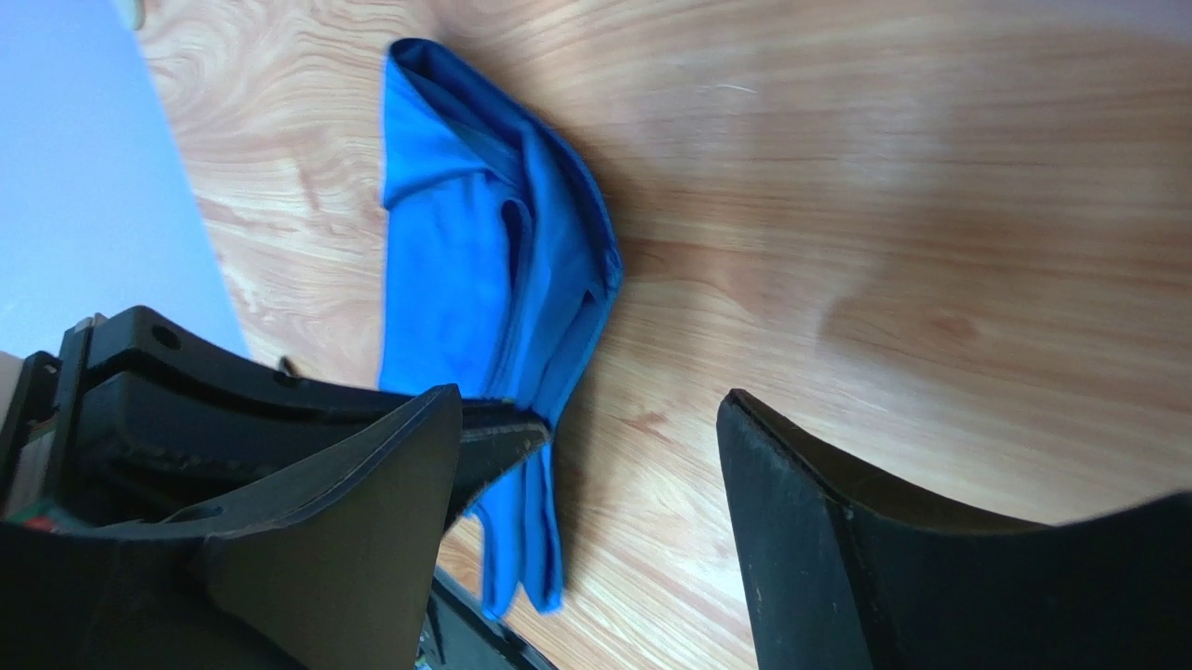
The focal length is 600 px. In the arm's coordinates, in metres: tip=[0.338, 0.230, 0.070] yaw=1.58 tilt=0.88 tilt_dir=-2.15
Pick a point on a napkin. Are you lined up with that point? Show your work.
Napkin: at (475, 251)
Spot straight below the gripper: (715, 333)
Gap right in the image ≈ -0.108 m
Gap up in the image ≈ 0.006 m
Image right, in the arm's axes = (cos(yaw), sin(yaw)) = (cos(1.58), sin(1.58)) = (-0.009, 1.000)
Image up, in the arm's axes = (-sin(yaw), cos(yaw)) = (-1.000, -0.009)
Move = gap right × image right + gap up × image up = -0.108 × (-0.009, 1.000) + 0.006 × (-1.000, -0.009) = (-0.005, -0.108) m
New position = tip + move = (0.338, 0.230) + (-0.005, -0.108) = (0.333, 0.122) m
Distance to move = √((-0.005)² + (-0.108)²) = 0.108 m
Lined up (within 0.02 m)? 0.108 ≥ 0.02, so no
